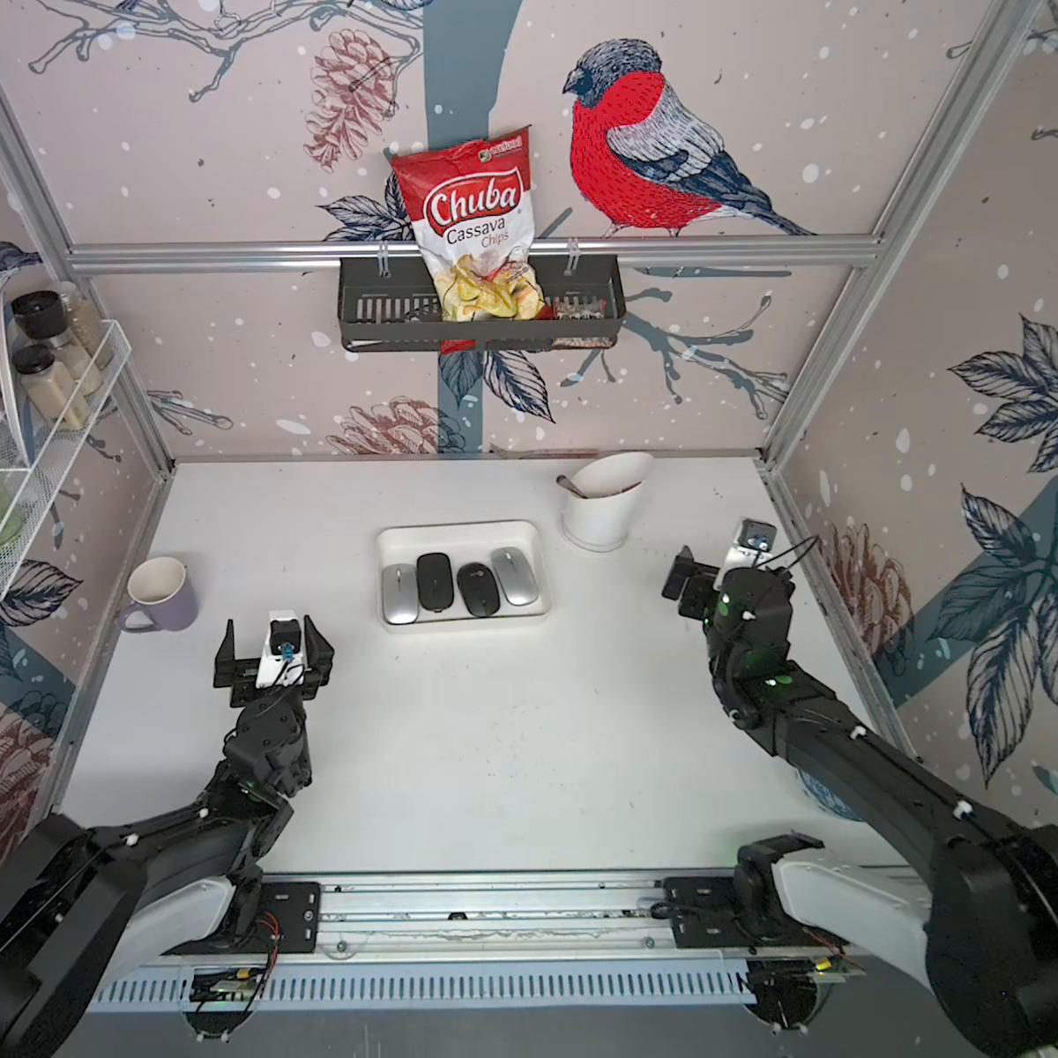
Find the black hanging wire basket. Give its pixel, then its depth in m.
(387, 304), 0.950 m
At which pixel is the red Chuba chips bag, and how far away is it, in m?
(483, 269), 0.867 m
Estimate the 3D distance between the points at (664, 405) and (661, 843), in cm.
75.5
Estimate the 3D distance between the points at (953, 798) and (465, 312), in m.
0.715
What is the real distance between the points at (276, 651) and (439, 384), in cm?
63.9
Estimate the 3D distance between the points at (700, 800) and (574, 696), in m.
0.200
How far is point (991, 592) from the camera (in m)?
0.791
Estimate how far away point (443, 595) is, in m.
1.007
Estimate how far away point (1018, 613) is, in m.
0.757
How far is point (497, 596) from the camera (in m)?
1.009
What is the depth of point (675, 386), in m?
1.188
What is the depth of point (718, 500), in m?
1.165
